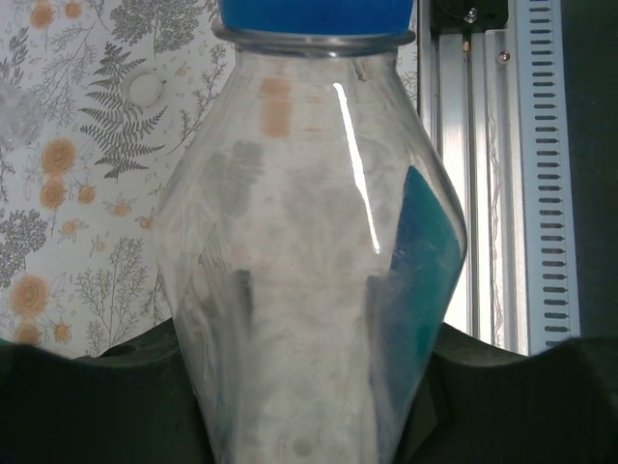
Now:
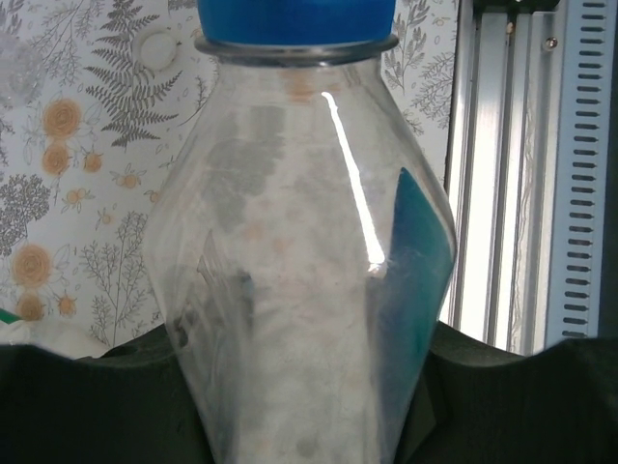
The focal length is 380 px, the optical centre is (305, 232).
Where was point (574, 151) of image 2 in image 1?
[537, 152]
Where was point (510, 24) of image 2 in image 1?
[466, 43]
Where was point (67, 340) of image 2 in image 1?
hidden
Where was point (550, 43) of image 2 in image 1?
[504, 56]
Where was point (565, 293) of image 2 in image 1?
[543, 288]
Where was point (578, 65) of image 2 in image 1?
[532, 74]
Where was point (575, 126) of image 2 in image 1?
[535, 129]
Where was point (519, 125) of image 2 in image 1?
[482, 132]
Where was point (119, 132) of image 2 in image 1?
[111, 165]
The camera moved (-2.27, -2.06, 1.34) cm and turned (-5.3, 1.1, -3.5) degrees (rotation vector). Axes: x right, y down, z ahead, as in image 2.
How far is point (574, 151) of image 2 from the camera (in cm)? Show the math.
Match in image 1: (537, 152)
Lens distortion: small
With the camera's turn undone = (537, 152) rotated by (5.3, -1.1, 3.5) degrees = (538, 130)
Parallax in x = 538 - 574 = -36 px
Pixels from centre = 538 - 305 = 233 px
Depth = (focal length · move right - pixels from centre · move ahead) / parallax = (380 · (-2.27) - 233 · 1.34) / (-36) = (-862.6 - 312.22) / (-36) = -1174.82 / (-36) = 32.6 cm
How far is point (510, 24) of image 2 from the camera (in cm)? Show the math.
Match in image 1: (466, 43)
Lens distortion: small
With the camera's turn undone = (466, 43) rotated by (5.3, -1.1, 3.5) degrees = (478, 9)
Parallax in x = 478 - 510 = -32 px
Pixels from centre = 478 - 305 = 173 px
Depth = (focal length · move right - pixels from centre · move ahead) / parallax = (380 · (-2.27) - 173 · 1.34) / (-32) = (-862.6 - 231.82) / (-32) = -1094.42 / (-32) = 34.2 cm
